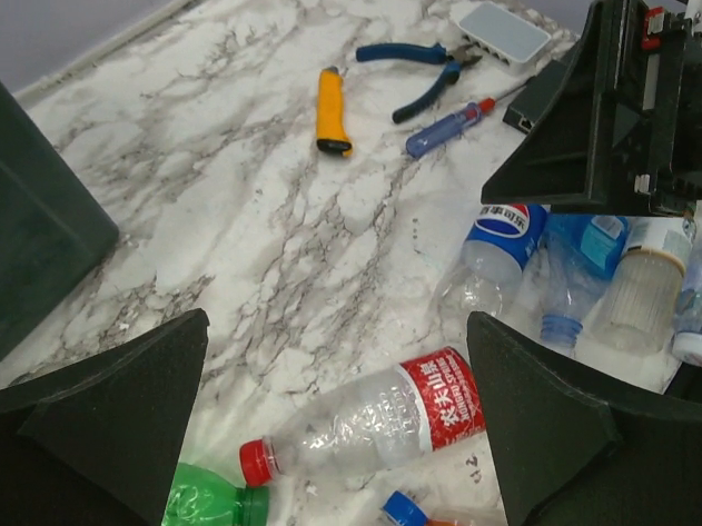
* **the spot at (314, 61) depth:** 0.546 metres
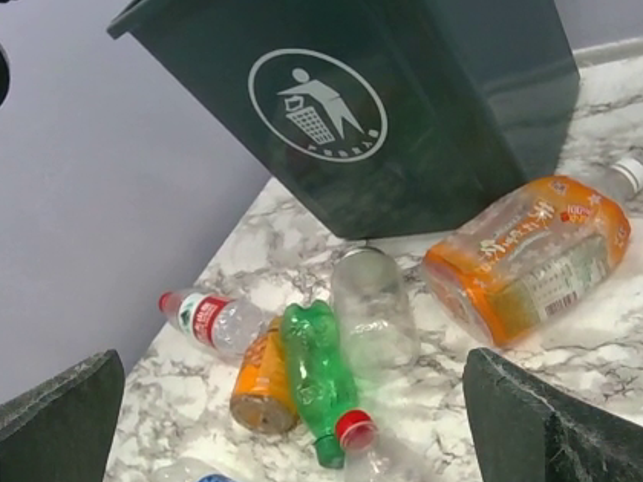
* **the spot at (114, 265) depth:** 0.868 metres
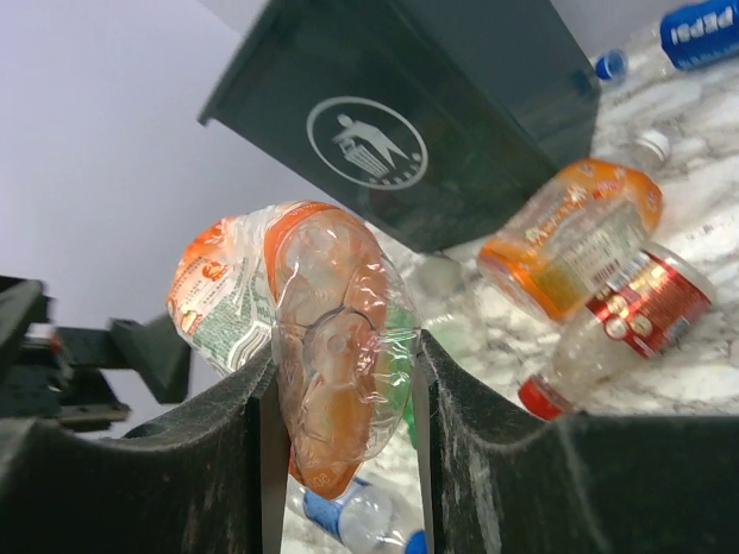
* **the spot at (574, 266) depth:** 0.373 metres
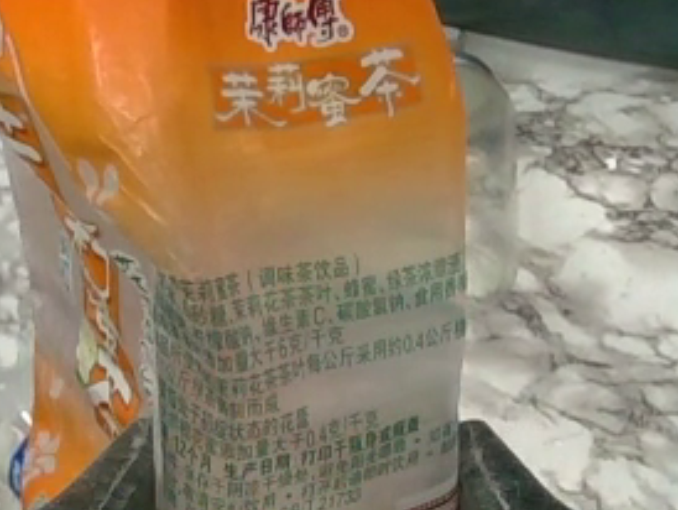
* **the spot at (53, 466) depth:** 0.193 metres
